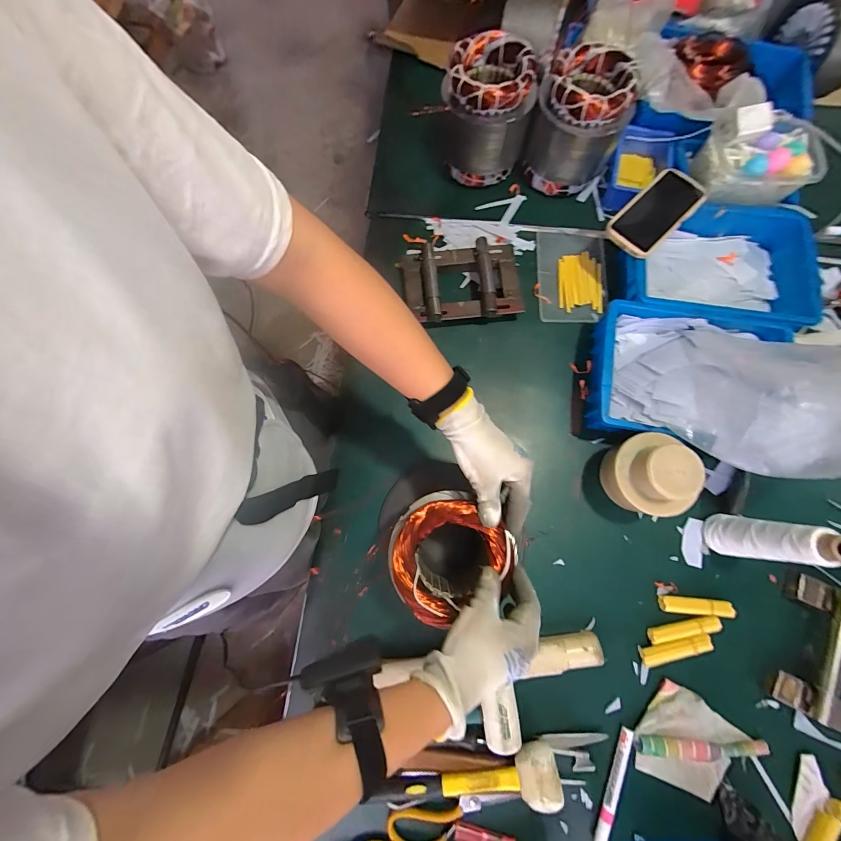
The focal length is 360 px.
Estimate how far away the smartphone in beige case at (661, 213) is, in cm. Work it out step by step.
Edges: (618, 247), (692, 178)
Real size: about 15.9 cm
Size in pixels = sqrt((692 - 618)^2 + (247 - 178)^2) = 101 px
Depth = focal length * real size / size in pixels = 360 * 15.9 / 101 = 56.7 cm
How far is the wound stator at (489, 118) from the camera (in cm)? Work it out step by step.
Edges: (489, 30), (489, 185)
Real size: about 27.0 cm
Size in pixels = 185 - 30 = 155 px
Depth = focal length * real size / size in pixels = 360 * 27.0 / 155 = 62.7 cm
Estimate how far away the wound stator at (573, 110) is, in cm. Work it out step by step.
Edges: (601, 43), (563, 195)
Real size: about 26.8 cm
Size in pixels = sqrt((601 - 563)^2 + (195 - 43)^2) = 157 px
Depth = focal length * real size / size in pixels = 360 * 26.8 / 157 = 61.5 cm
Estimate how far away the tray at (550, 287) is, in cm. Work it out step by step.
Edges: (569, 232), (569, 323)
Real size: about 16.5 cm
Size in pixels = 323 - 232 = 91 px
Depth = focal length * real size / size in pixels = 360 * 16.5 / 91 = 65.3 cm
